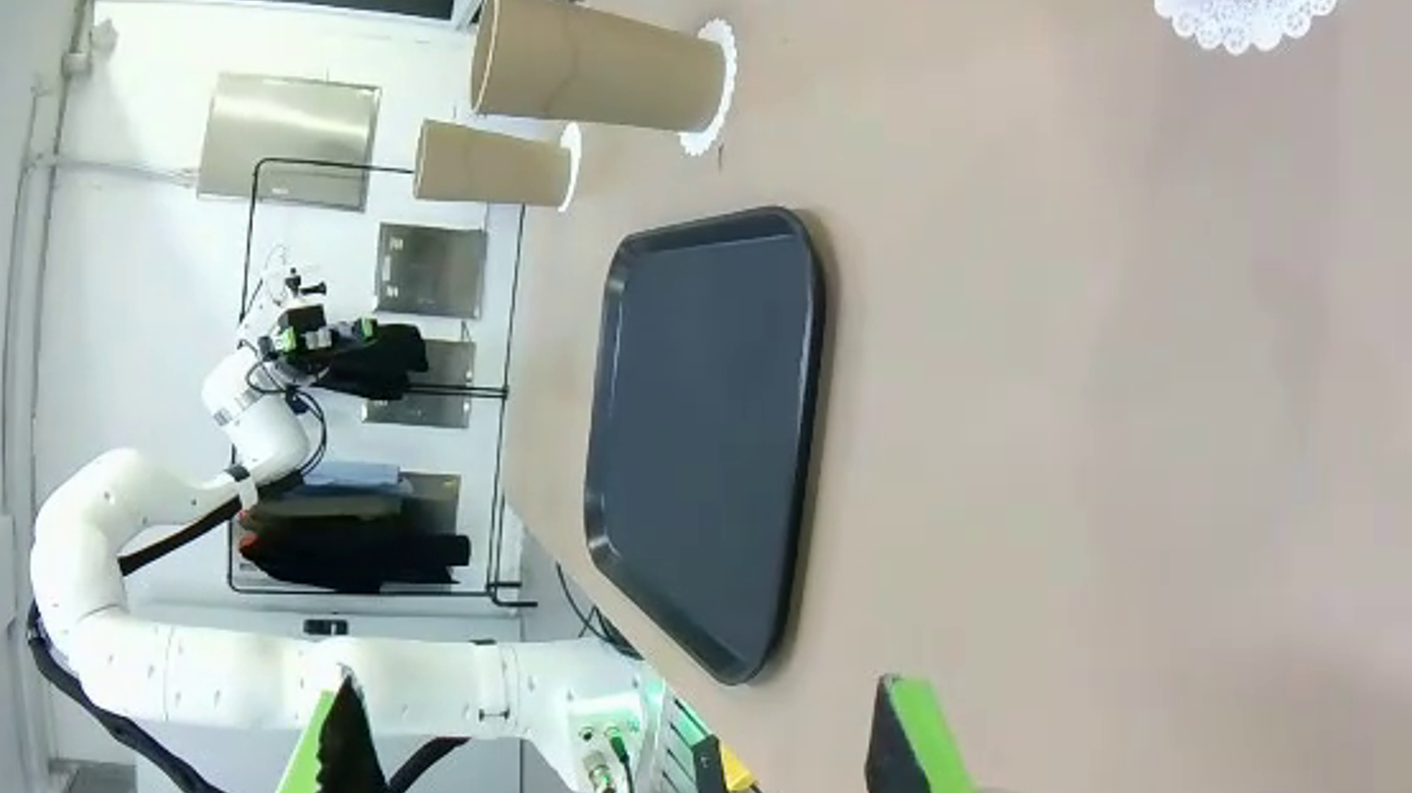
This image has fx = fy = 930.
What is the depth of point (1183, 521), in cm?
23.9
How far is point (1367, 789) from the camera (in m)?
0.166
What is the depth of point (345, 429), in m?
4.065
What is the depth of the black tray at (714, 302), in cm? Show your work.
Physical size ≈ 26.3 cm
Edges: (679, 641), (724, 217)
Apparent size = √((724 − 679)² + (641 − 217)²) = 426 px
Distance = focal length × physical size / apparent size = 930 × 26.3 / 426 = 57.4 cm
